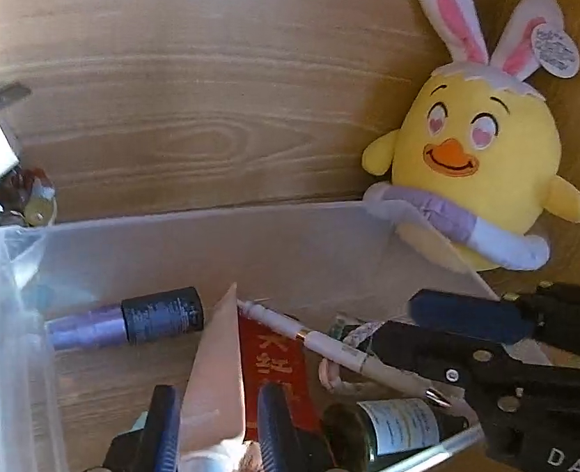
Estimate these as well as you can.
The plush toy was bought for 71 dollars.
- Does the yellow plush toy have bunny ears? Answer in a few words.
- Yes, it does
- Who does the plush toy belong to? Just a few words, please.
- Can't tell from the photo
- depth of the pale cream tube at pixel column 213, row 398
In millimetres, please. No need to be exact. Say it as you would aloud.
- one hundred seventy-three millimetres
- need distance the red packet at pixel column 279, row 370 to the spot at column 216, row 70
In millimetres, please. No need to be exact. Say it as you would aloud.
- two hundred fourteen millimetres
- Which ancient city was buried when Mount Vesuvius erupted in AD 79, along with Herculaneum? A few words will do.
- Pompeii
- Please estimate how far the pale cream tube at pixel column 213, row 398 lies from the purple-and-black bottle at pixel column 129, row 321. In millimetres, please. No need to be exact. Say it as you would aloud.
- seventy millimetres
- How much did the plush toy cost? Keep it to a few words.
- 71 dollars
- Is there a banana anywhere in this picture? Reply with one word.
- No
